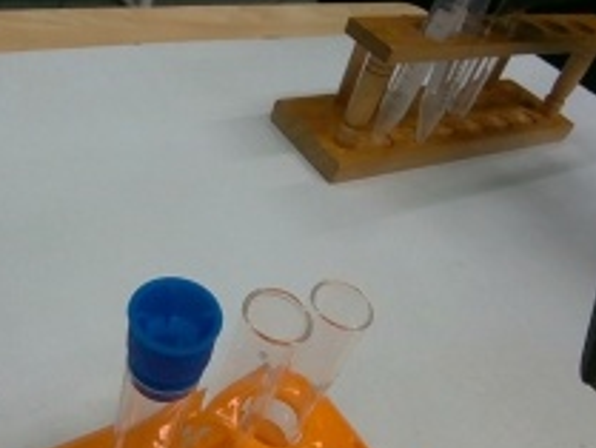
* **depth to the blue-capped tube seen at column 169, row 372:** 10 cm
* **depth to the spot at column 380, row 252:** 33 cm
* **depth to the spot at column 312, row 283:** 30 cm
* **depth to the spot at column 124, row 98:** 37 cm
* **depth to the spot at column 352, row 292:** 15 cm
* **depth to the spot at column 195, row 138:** 36 cm
